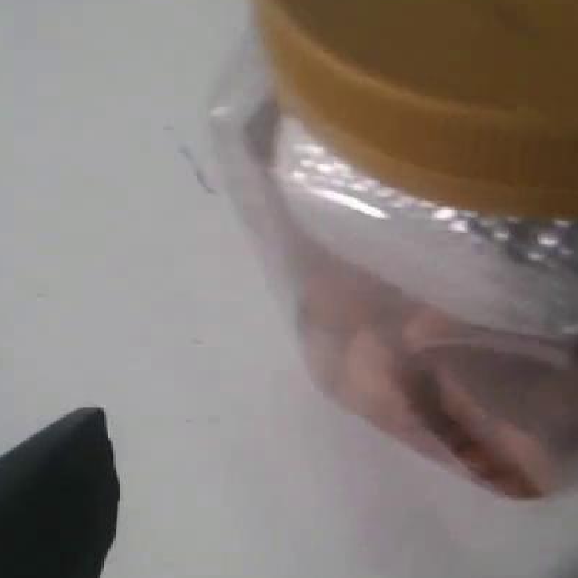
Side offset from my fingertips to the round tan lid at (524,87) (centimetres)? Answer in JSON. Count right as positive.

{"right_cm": 1.4}

